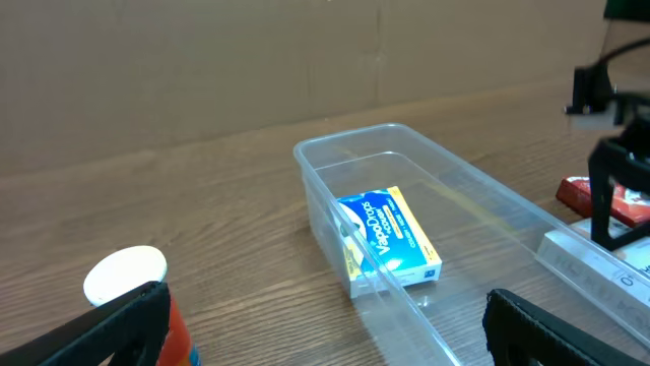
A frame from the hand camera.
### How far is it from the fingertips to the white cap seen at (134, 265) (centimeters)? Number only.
10.8

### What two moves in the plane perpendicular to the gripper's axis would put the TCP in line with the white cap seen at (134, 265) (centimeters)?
9.0 to the left; 3.0 down

